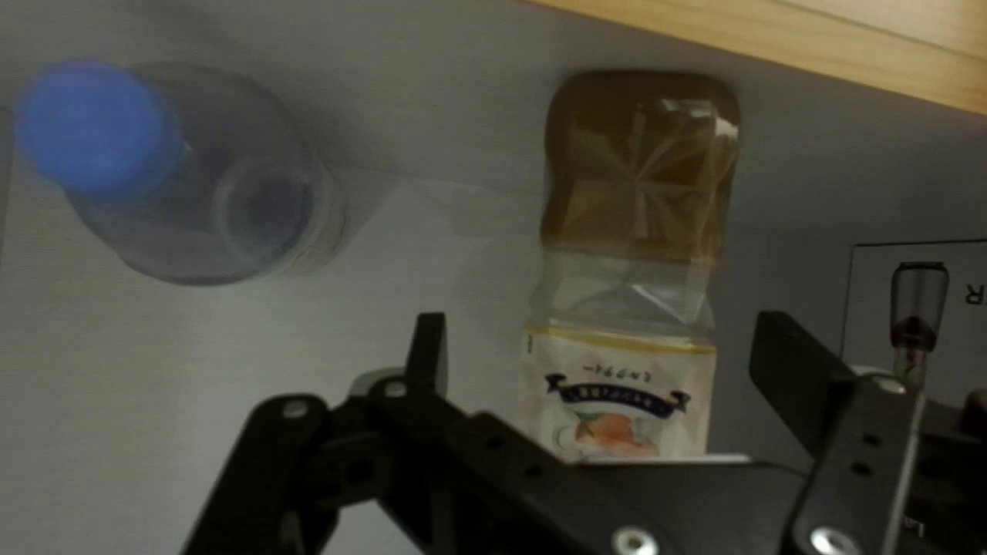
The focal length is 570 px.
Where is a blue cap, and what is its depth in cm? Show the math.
Location: (99, 126)
Opposite edges: (89, 194), (111, 67)
Span in the image = sqrt((111 - 89)^2 + (194 - 67)^2) = 129 px
Real span: about 3.0 cm
Depth = focal length * real span / span in the image = 570 * 3.0 / 129 = 13.3 cm
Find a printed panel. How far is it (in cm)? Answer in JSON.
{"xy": [921, 309], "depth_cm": 42.6}
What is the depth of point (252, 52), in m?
0.182
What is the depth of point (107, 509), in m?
0.355
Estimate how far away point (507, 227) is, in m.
0.404
